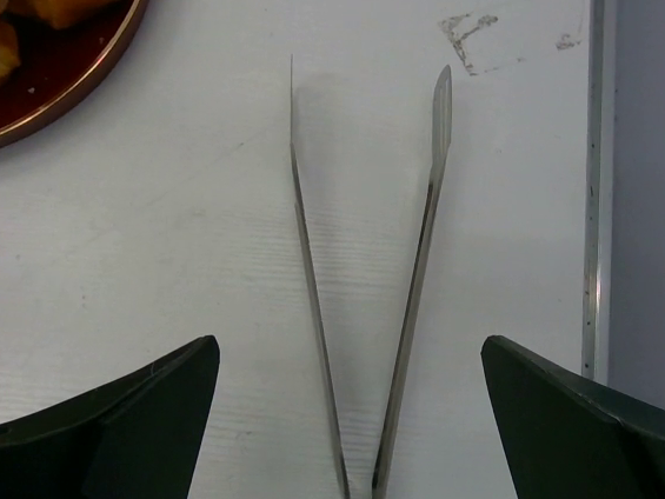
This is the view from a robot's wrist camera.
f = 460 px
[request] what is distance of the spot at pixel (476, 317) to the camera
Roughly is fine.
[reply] 29 cm.
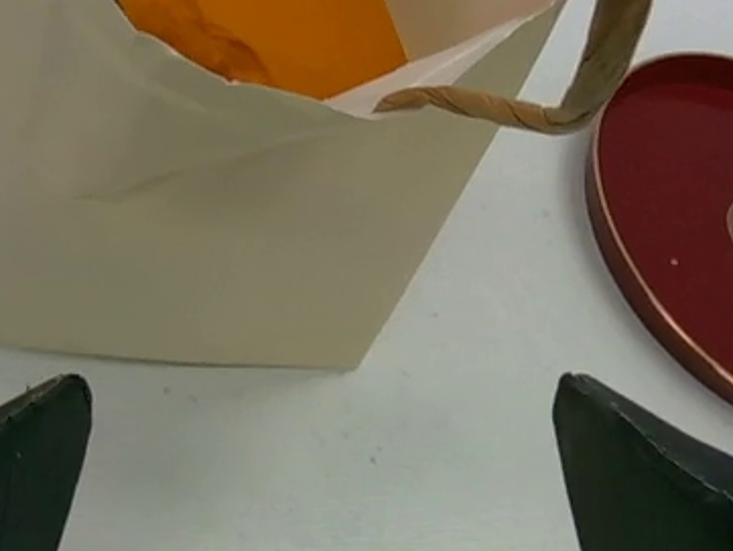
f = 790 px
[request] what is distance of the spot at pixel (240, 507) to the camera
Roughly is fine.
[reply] 35 cm.
